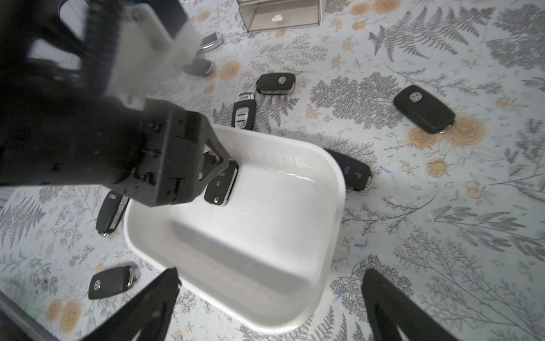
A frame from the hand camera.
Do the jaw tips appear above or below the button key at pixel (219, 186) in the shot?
below
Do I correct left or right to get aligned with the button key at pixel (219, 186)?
left
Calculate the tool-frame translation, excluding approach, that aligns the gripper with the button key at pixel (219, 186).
left: 7.1cm, down: 4.9cm
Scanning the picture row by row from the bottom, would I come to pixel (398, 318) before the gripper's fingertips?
yes
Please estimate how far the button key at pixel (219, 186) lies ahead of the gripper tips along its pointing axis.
16.6cm
